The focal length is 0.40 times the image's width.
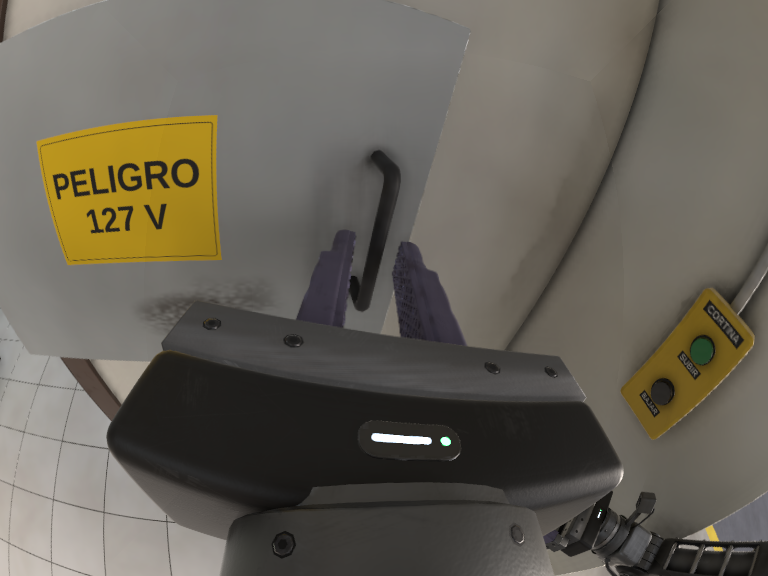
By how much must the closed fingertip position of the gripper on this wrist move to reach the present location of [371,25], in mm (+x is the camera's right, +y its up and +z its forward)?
(-1, 124, -60)

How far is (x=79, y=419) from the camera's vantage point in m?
0.929

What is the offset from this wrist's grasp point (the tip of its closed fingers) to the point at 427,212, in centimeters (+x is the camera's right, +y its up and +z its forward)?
(5.8, 7.1, 17.5)

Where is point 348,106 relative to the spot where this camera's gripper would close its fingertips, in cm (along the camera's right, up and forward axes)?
(-1.5, 8.5, -3.0)

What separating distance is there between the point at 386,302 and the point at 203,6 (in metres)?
0.259

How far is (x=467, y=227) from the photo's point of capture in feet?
1.285

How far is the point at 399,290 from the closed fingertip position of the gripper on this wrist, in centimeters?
3.6

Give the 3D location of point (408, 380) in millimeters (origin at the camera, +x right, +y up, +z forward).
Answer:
(5, -20, 65)

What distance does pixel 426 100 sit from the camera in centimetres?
16.3

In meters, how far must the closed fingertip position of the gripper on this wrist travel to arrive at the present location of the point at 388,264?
0.058

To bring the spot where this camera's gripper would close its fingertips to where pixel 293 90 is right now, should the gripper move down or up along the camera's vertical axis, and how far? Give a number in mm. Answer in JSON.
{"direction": "up", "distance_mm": 89}

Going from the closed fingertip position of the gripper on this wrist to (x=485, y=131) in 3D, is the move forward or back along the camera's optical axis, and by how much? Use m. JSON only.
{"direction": "forward", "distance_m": 0.121}

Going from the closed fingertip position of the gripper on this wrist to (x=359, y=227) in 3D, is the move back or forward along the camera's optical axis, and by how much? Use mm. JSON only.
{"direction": "forward", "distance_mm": 28}

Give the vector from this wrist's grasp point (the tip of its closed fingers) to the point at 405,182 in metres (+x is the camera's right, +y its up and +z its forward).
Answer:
(0.020, 0.051, 0.014)

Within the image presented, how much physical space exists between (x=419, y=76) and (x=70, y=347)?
388 mm

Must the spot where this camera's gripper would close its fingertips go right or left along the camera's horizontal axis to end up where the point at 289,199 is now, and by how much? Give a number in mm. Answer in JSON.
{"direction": "left", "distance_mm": 55}

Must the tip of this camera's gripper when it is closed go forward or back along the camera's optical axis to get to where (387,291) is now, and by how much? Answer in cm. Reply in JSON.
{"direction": "forward", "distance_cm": 7.6}

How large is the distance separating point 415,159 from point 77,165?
0.229 metres

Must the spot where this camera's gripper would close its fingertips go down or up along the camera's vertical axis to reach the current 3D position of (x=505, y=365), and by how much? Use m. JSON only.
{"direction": "down", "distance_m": 0.042}

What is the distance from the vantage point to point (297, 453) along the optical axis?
0.140 feet
